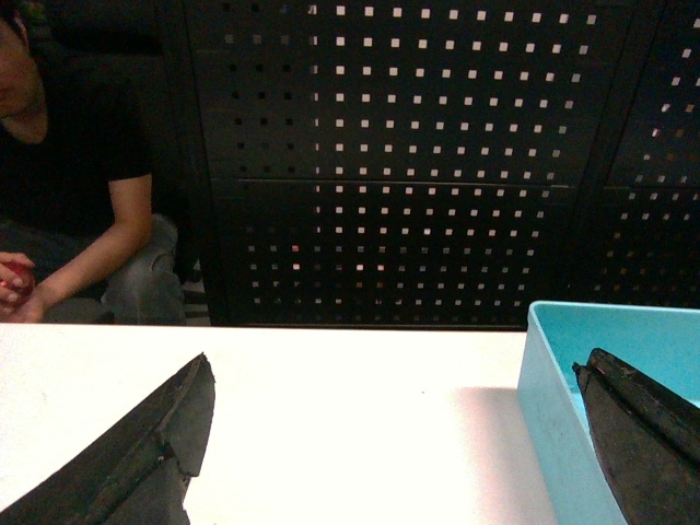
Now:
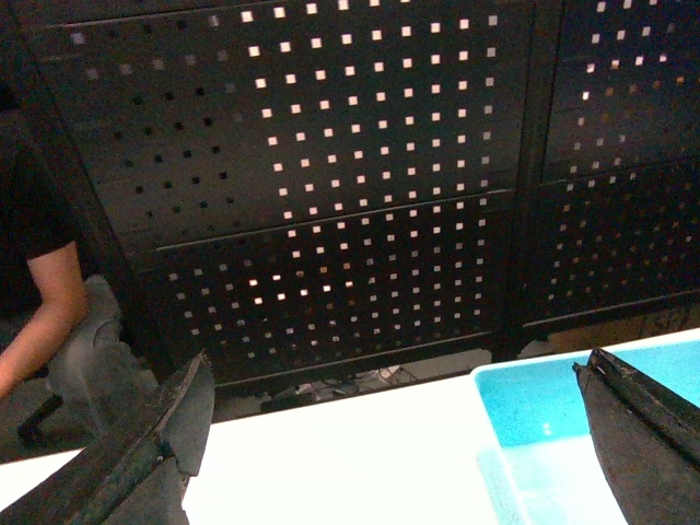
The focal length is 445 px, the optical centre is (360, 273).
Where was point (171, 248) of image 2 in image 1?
[252, 182]
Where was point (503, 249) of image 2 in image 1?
[555, 245]
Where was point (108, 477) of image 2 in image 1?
on the gripper
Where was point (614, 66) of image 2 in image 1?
[698, 84]
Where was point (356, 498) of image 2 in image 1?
[396, 408]
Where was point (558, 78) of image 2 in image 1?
[641, 85]
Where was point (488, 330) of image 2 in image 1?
hidden
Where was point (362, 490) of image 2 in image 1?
[403, 404]
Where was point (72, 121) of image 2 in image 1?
[198, 47]
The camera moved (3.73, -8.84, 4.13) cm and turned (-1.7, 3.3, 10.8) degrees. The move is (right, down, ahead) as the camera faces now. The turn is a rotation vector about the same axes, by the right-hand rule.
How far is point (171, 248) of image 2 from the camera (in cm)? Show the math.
In image 1: (252, 182)
Lens distortion: small
Without the rotation = (252, 182) rotated by (1.7, -3.3, -10.8) degrees = (207, 191)
Shift in y = 191 - 248 = -57 px
Pixels from centre = 191 - 273 = -82 px
Depth = (focal length * move down - pixels from centre * move ahead) / shift = (445 * (-8.84) - (-82) * 4.13) / (-57) = (-3933.8 - (-338.66)) / (-57) = -3595.14 / (-57) = 63.1 cm
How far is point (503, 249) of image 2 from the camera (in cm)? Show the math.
In image 1: (555, 245)
Lens distortion: small
Without the rotation = (555, 245) rotated by (1.7, -3.3, -10.8) degrees = (516, 200)
Shift in y = 200 - 249 = -49 px
Pixels from centre = 200 - 273 = -73 px
Depth = (focal length * move down - pixels from centre * move ahead) / shift = (445 * (-8.84) - (-73) * 4.13) / (-49) = (-3933.8 - (-301.49)) / (-49) = -3632.31 / (-49) = 74.1 cm
